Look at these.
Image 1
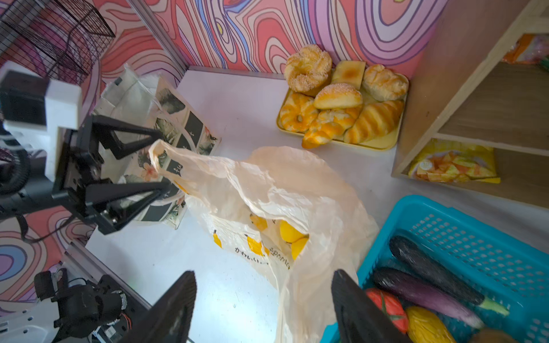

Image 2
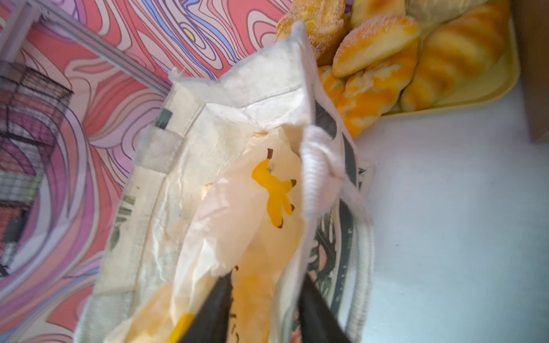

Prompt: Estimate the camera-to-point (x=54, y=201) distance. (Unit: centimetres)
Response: Estimated at 49.6 cm.

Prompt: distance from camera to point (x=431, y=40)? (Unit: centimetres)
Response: Depth: 25.4 cm.

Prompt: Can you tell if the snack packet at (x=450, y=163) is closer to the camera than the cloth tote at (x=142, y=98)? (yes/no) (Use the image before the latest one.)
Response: Yes.

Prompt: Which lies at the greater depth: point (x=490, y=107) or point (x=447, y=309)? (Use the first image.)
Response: Farther: point (x=447, y=309)

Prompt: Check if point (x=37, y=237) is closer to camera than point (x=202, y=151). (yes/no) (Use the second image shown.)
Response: No.

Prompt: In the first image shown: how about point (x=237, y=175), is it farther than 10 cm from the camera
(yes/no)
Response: Yes.

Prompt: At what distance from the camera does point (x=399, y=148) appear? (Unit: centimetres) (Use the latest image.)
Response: 28.0 cm or so.

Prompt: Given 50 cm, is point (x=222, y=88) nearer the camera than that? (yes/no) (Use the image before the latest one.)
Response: No.

